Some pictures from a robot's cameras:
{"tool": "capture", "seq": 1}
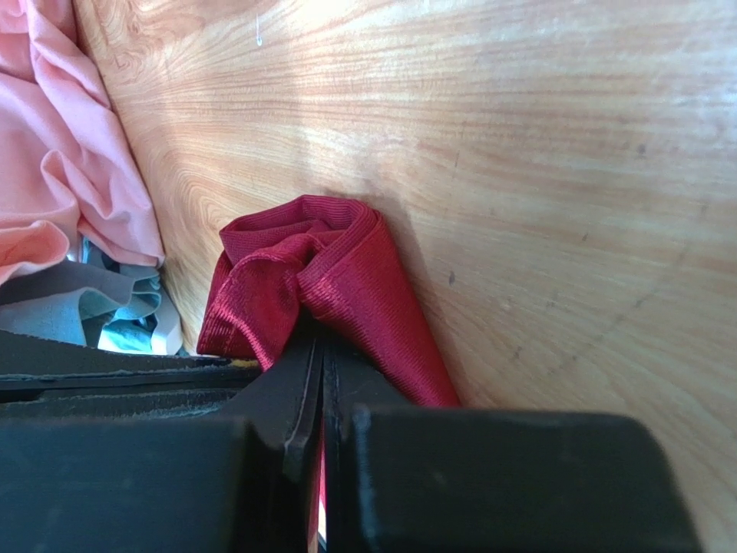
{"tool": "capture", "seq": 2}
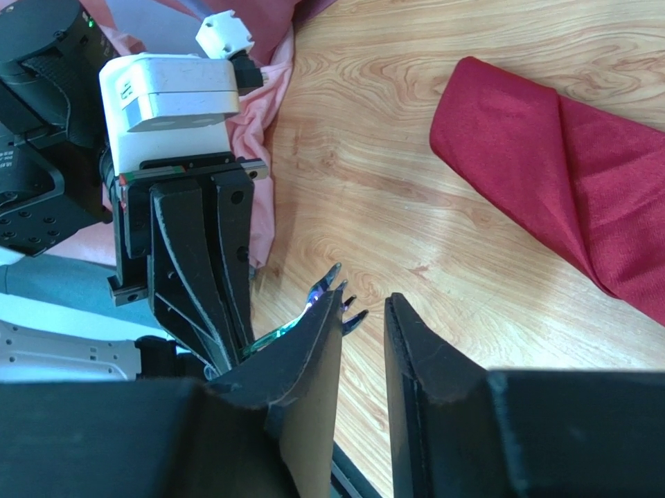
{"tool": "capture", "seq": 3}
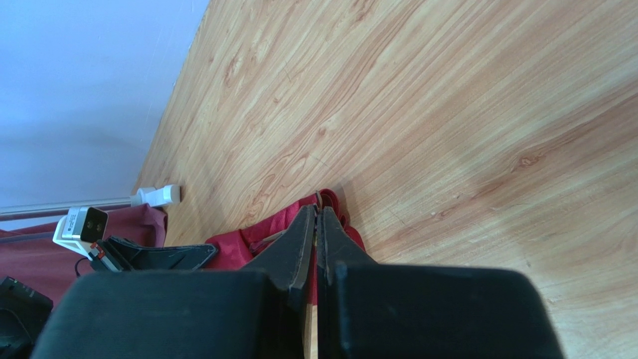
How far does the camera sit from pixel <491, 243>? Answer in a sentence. The distance from the camera to pixel <491, 243> comes out to 6.8 in.
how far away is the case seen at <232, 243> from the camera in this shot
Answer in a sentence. In camera coordinates, the case seen at <232, 243> has a depth of 14.4 in.
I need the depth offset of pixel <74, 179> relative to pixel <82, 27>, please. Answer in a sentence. With pixel <82, 27> set to zero depth, pixel <74, 179> sits at 9.9 in.
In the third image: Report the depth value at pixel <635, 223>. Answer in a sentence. Relative to the camera, pixel <635, 223> sits at a depth of 5.2 in.
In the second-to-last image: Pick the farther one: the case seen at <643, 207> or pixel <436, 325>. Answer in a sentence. Seen from the camera, of the case seen at <643, 207> and pixel <436, 325> the further one is pixel <436, 325>.
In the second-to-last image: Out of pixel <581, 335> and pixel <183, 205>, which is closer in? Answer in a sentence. Between pixel <183, 205> and pixel <581, 335>, the nearer to the camera turns out to be pixel <183, 205>.
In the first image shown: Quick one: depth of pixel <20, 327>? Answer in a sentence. The distance from the camera to pixel <20, 327> comes out to 10.9 in.
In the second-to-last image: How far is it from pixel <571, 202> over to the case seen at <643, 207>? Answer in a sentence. Measured point to point, pixel <571, 202> and the case seen at <643, 207> are 1.4 in apart.
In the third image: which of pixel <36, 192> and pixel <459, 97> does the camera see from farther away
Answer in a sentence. As for pixel <36, 192> and pixel <459, 97>, the farther away is pixel <36, 192>.
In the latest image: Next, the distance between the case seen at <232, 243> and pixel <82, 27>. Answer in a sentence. Pixel <82, 27> lies at a distance from the case seen at <232, 243> of about 15.1 in.
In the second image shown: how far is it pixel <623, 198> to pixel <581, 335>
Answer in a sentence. The 3D distance between pixel <623, 198> and pixel <581, 335> comes to 3.4 in.
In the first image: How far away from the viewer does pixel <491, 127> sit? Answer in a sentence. The estimated depth of pixel <491, 127> from the camera is 3.4 in.
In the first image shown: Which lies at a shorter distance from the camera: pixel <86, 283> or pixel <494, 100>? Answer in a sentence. Of pixel <86, 283> and pixel <494, 100>, the one in front from the camera's view is pixel <494, 100>.
